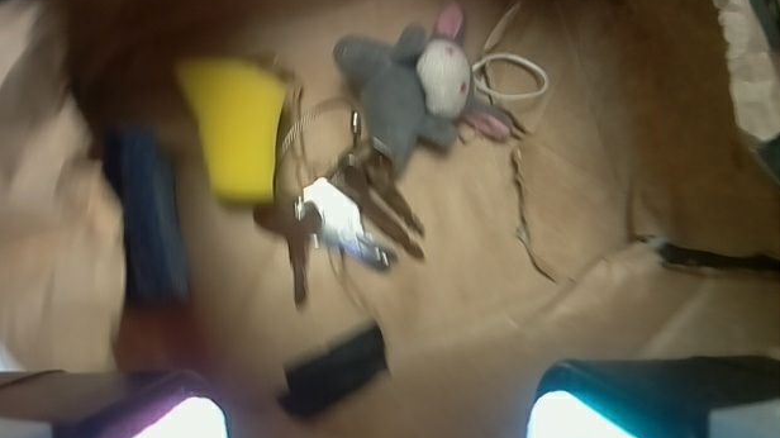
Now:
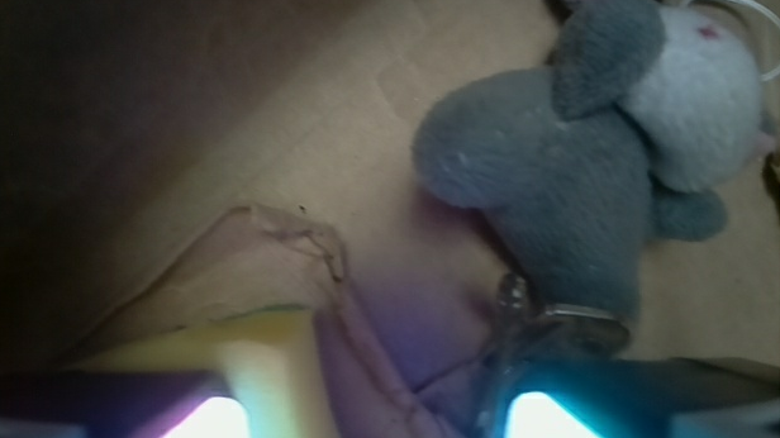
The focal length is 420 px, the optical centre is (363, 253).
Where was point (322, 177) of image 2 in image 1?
[306, 59]
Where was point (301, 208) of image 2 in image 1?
[293, 67]
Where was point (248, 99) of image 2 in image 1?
[292, 16]
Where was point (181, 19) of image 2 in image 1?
out of view
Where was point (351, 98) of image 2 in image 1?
[332, 35]
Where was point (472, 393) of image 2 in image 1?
[328, 171]
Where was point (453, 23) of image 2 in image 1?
[388, 25]
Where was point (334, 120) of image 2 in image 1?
[321, 40]
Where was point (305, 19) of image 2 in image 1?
out of view
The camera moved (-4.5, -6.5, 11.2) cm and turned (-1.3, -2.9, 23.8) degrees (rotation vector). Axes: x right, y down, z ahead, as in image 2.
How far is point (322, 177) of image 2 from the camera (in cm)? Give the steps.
Same point in image 1: (306, 59)
Lens distortion: small
With the camera's turn undone = (306, 59) rotated by (1.3, 2.9, -23.8) degrees = (251, 85)
Disparity in y = 85 − 177 = -92 px
Pixels from centre = 85 − 253 = -168 px
Depth = (focal length × move down − pixels from centre × move ahead) / disparity = (420 × (-6.5) − (-168) × 11.2) / (-92) = (-2730 − (-1881.6)) / (-92) = -848.4 / (-92) = 9.2 cm
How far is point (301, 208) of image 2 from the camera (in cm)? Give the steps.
Same point in image 1: (293, 67)
Lens distortion: small
With the camera's turn undone = (293, 67) rotated by (1.3, 2.9, -23.8) degrees = (243, 98)
Disparity in y = 98 − 208 = -110 px
Pixels from centre = 98 − 253 = -155 px
Depth = (focal length × move down − pixels from centre × move ahead) / disparity = (420 × (-6.5) − (-155) × 11.2) / (-110) = (-2730 − (-1736)) / (-110) = -994 / (-110) = 9.0 cm
